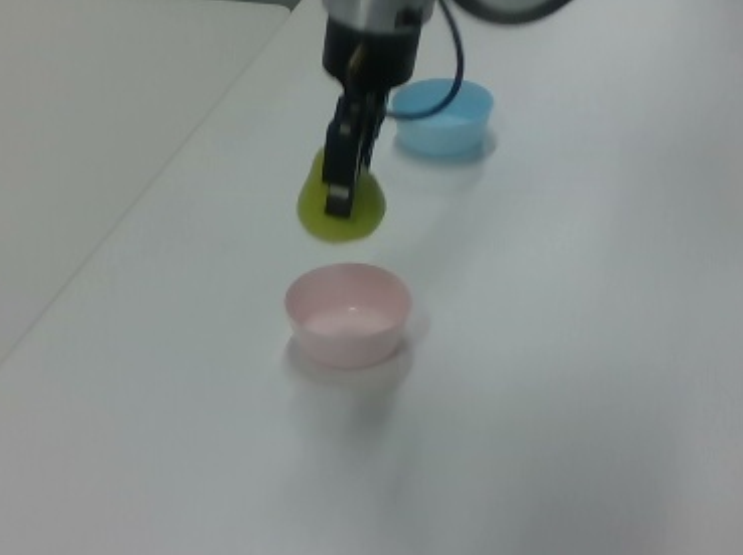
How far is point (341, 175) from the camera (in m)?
0.985
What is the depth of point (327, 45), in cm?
96.0
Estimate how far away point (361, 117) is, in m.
0.968
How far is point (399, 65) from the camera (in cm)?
95.1
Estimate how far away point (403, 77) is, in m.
0.963
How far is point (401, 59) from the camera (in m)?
0.948
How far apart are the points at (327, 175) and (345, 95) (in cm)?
6.6
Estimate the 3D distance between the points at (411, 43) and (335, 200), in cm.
14.6
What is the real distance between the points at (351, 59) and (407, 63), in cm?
4.6
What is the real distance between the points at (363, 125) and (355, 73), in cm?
4.8
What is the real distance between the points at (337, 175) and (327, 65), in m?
0.088
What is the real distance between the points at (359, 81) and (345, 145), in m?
0.051
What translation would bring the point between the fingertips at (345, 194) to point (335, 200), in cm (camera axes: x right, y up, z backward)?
-1.1, -0.9, 4.7
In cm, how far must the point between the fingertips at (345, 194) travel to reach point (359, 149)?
7.6
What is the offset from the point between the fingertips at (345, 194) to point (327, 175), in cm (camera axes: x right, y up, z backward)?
-1.9, 0.9, 7.7
